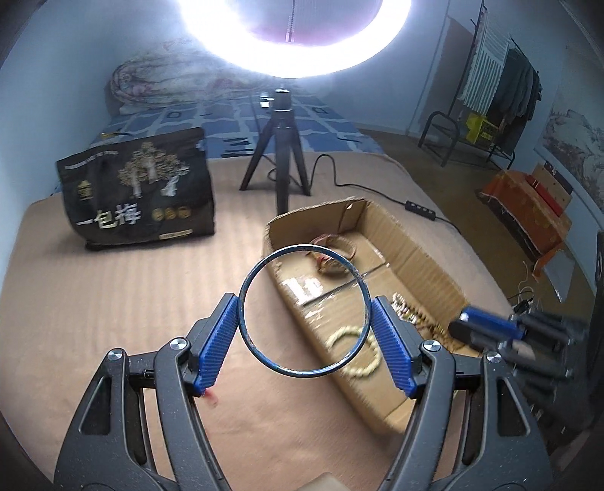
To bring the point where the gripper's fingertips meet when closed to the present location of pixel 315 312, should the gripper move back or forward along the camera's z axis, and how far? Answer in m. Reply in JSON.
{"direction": "forward", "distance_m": 0.128}

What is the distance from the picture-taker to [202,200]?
10.85 inches

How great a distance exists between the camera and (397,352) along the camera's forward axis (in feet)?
0.251

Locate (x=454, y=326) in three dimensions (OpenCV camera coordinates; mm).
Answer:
(111, 64, 135)

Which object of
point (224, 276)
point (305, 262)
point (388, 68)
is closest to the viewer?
point (224, 276)

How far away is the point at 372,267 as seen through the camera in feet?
1.031

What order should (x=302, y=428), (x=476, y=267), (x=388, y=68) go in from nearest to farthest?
(x=302, y=428) < (x=476, y=267) < (x=388, y=68)

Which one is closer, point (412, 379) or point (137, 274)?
point (412, 379)

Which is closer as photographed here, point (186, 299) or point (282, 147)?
point (186, 299)

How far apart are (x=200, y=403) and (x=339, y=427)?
0.140 m

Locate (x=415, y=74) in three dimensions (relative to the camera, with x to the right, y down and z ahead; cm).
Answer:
(96.1, -139.2, 144.5)

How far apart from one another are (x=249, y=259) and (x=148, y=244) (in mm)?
157

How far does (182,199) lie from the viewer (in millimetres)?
266

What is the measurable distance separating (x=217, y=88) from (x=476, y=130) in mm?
2058

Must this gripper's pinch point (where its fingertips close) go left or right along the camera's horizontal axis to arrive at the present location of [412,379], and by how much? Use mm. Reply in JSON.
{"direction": "right", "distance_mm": 38}

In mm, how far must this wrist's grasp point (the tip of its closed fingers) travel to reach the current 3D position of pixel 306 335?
125

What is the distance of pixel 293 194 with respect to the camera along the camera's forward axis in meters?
0.414

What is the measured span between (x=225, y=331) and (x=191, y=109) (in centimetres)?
92.2

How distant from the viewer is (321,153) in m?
0.540

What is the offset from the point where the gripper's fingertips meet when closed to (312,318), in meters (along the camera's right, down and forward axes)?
(0.012, 0.055, 0.123)

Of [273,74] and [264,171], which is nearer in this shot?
[273,74]

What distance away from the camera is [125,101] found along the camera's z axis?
2.085 ft

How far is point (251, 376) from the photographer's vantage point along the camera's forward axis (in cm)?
20.1

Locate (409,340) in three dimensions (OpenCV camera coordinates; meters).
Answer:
(0.041, 0.040, 0.078)

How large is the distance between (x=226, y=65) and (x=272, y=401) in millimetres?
1079

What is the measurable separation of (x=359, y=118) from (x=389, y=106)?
0.308m

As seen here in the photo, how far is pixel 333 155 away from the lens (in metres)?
0.544
